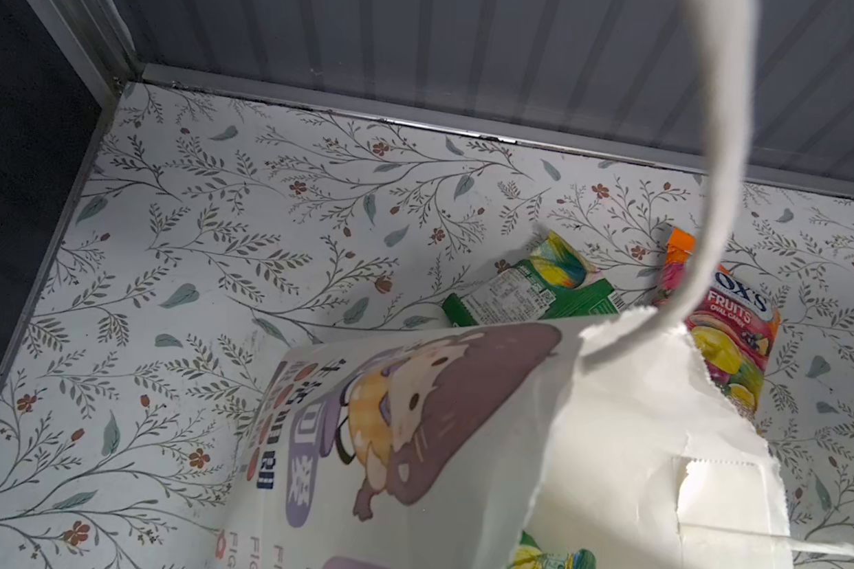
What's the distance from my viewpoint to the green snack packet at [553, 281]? 419 millimeters.
